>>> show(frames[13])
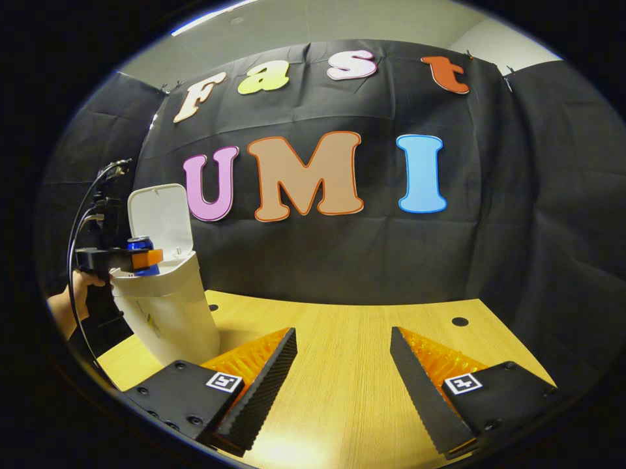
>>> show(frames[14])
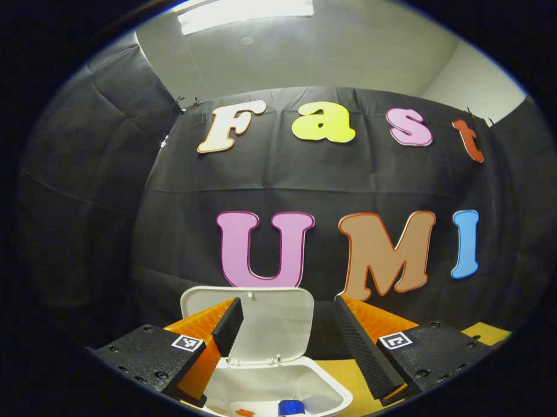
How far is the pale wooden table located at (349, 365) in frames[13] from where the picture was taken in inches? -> 15.3 inches
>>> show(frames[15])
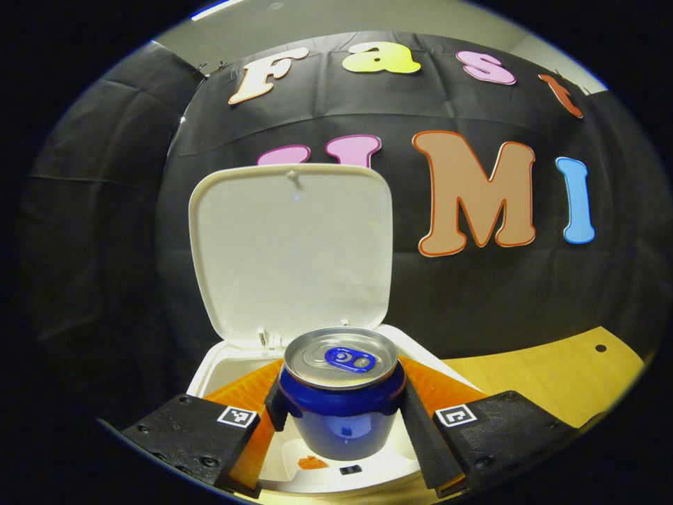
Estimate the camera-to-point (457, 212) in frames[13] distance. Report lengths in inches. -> 22.6 inches
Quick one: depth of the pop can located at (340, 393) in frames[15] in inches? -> 3.4 inches
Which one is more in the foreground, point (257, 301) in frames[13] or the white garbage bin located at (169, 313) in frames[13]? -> The white garbage bin located at (169, 313) in frames[13]
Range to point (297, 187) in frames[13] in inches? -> 26.5 inches
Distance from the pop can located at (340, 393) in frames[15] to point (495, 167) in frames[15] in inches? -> 20.7 inches
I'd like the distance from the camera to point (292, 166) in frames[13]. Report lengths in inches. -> 26.1 inches
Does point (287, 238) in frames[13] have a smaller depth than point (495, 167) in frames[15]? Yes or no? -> No
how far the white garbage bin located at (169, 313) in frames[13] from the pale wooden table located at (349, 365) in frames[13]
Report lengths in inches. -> 15.5 inches
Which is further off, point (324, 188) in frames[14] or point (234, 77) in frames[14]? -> Point (234, 77) in frames[14]
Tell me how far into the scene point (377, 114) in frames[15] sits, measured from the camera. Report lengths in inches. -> 16.2 inches
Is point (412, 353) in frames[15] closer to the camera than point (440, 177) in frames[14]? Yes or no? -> Yes
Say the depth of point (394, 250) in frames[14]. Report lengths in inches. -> 16.4 inches
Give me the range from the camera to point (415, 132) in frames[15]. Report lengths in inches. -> 15.5 inches
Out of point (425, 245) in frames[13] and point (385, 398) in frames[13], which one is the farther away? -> Point (425, 245) in frames[13]
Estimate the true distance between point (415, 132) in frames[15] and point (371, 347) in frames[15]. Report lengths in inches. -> 18.9 inches
